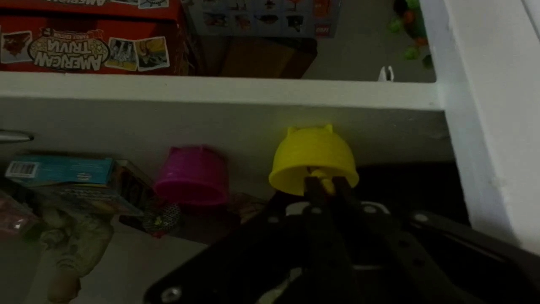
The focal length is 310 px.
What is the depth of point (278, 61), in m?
0.50
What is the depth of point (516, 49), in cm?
16.8
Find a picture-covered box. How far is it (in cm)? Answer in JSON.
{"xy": [261, 19], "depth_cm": 40.0}
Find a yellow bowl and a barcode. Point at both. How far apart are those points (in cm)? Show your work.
Yellow bowl: pixel (311, 147), depth ≈ 19.1 cm
Barcode: pixel (22, 169), depth ≈ 25.1 cm
Offset in the image plane ≈ 22.8 cm
Depth offset = 25.1 − 19.1 = 6.0 cm
Total distance = √(offset in the image plane² + depth offset²) = √(22.8² + 6.0²) = 23.6 cm
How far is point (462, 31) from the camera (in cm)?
17.6
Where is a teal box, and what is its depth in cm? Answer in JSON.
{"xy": [67, 169], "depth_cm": 25.1}
